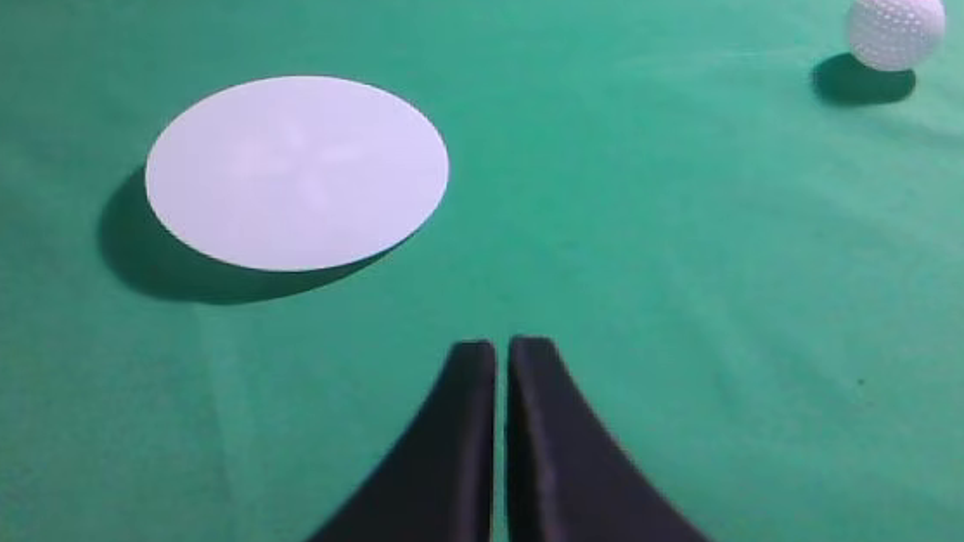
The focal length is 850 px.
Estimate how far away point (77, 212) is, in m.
0.342
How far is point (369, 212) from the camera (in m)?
0.326
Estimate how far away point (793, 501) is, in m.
0.234
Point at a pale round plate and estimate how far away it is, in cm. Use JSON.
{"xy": [296, 174], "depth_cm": 34.2}
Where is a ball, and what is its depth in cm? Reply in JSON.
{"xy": [897, 25], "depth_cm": 35.8}
